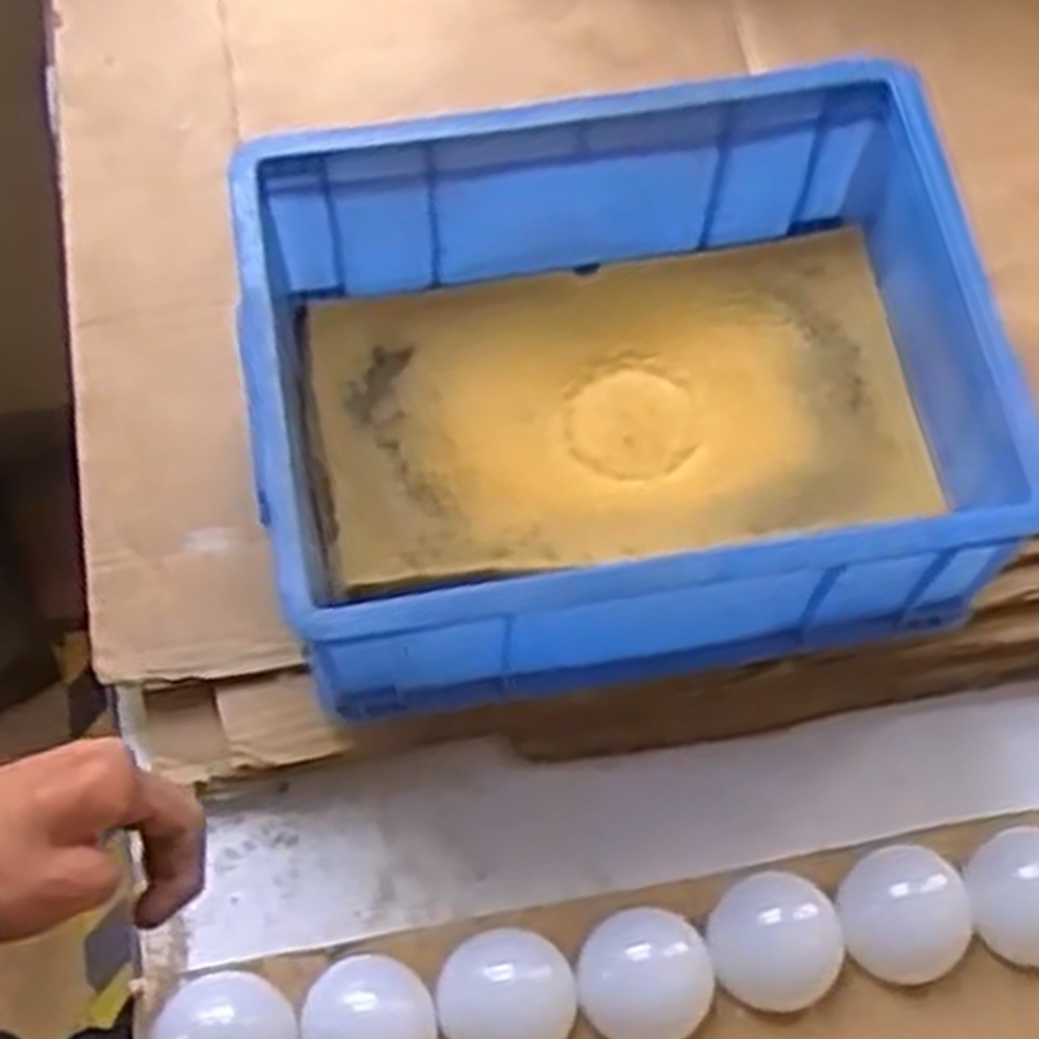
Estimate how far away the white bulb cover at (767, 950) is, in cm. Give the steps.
Edges: (776, 870), (776, 1014)
True span ≈ 7.0 cm
Span in the image = 1014 - 870 = 144 px
Focal length ≈ 1480 px
Depth = focal length × true span / span in the image = 1480 × 7.0 / 144 = 71.9 cm
